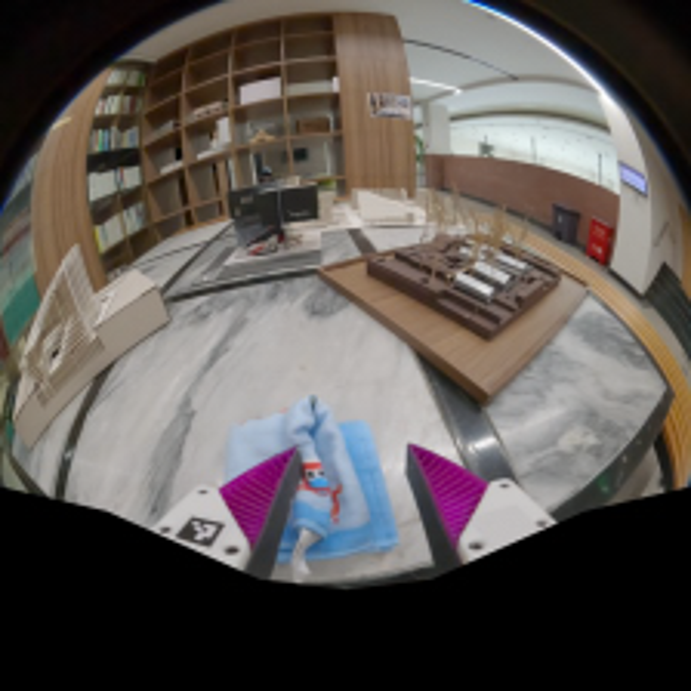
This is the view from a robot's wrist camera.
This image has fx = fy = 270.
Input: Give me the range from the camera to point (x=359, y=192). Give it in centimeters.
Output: Approximately 107.9 centimetres.
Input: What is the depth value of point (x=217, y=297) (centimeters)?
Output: Roughly 54.4 centimetres from the viewpoint.
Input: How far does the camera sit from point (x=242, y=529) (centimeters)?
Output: It's about 7.4 centimetres away.
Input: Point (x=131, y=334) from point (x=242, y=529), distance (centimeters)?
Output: Close to 52.3 centimetres.
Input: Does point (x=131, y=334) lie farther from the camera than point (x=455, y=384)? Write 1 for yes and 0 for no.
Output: 1
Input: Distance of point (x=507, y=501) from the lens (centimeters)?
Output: It's about 7.7 centimetres away.
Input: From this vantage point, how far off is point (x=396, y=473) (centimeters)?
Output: Close to 22.2 centimetres.
